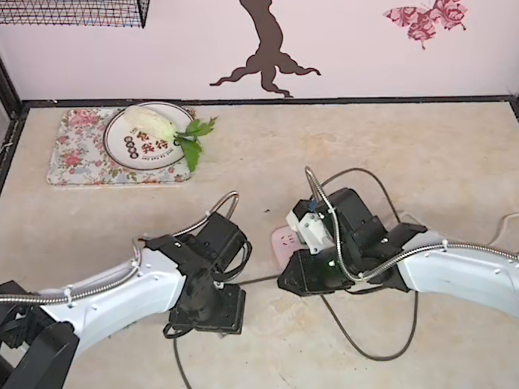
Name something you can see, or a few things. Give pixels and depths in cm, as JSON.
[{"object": "white flower with leaves", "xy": [155, 120], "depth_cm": 112.6}, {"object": "white patterned plate", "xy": [142, 136], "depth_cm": 115.8}, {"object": "floral placemat", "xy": [79, 156], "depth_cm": 113.3}]
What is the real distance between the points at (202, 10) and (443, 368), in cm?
78.6
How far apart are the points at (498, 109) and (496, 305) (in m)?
0.785
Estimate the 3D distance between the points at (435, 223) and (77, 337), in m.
0.757
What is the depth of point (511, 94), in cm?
127.5
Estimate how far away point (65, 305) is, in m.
0.494
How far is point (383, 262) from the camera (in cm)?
64.8
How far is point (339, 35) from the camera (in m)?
1.170
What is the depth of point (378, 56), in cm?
121.4
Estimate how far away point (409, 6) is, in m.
1.123
